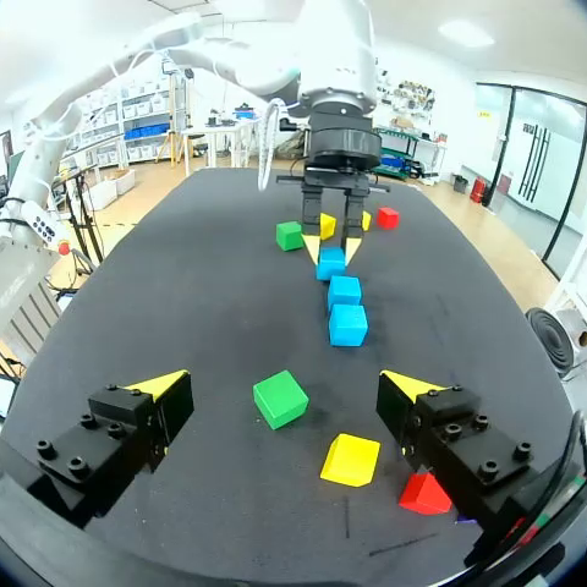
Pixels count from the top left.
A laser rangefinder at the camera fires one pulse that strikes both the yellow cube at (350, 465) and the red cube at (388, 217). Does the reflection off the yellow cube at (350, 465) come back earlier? Yes.
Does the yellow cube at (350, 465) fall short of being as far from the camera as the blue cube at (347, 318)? Yes.
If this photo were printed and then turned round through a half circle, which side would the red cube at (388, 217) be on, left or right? Left.
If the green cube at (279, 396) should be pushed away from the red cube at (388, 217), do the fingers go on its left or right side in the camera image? Right.
